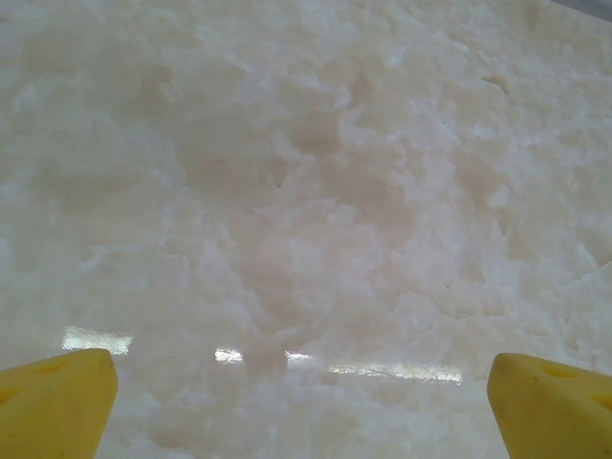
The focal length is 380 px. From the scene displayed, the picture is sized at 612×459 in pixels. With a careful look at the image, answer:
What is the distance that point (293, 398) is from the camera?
8.65 inches

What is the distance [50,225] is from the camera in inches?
8.15

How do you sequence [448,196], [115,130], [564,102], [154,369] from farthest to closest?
[564,102], [448,196], [115,130], [154,369]

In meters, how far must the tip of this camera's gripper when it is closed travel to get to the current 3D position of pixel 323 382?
0.145

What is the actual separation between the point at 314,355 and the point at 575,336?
209 mm

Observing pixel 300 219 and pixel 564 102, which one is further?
pixel 564 102

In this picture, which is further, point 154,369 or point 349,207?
point 349,207

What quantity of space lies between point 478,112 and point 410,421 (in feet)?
0.797

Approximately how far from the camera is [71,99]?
225 millimetres

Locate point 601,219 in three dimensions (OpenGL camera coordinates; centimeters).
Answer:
(25.9, 1.1, -31.9)

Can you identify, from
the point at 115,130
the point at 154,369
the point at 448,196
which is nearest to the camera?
the point at 154,369

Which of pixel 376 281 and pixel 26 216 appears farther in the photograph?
pixel 376 281

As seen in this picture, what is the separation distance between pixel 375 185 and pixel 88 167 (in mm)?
184

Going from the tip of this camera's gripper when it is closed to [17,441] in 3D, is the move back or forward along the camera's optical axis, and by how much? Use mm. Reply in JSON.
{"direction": "back", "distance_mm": 30}

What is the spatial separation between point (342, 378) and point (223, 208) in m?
0.128

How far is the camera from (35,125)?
217mm

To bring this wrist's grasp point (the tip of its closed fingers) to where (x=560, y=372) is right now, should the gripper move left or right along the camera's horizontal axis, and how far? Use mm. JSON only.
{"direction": "right", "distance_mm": 54}

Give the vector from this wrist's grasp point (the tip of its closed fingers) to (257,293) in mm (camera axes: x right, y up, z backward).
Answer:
(-26, -2, -134)

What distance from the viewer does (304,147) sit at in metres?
0.259

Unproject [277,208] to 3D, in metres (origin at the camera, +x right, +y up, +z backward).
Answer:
(-0.014, 0.015, -0.243)

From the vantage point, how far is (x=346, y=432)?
0.733 feet

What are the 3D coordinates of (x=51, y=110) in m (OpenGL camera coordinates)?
(-0.148, 0.073, -0.221)

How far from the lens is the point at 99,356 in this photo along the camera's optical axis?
3.48 inches

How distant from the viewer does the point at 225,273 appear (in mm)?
226

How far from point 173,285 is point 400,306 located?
14.5 cm

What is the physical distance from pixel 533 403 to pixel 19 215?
0.797 ft

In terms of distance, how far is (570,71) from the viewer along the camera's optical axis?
13.88 inches
